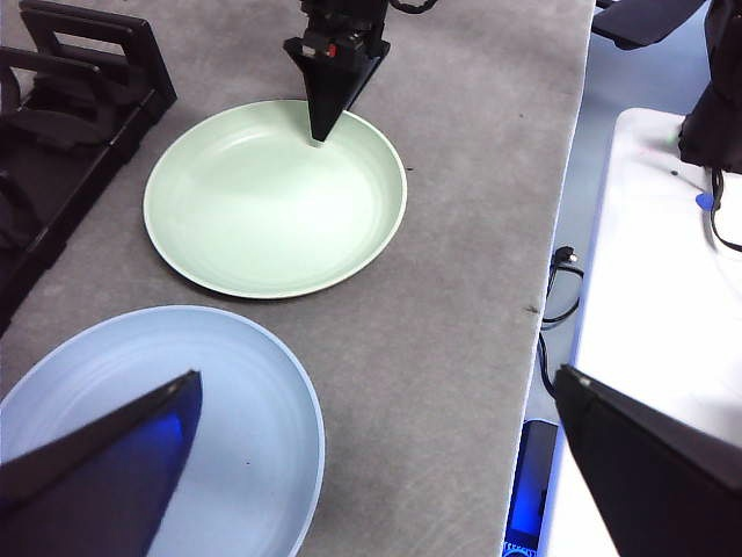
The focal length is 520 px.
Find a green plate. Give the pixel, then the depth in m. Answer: (255, 210), 0.422 m
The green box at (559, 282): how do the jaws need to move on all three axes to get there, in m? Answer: This photo doesn't show any green box.
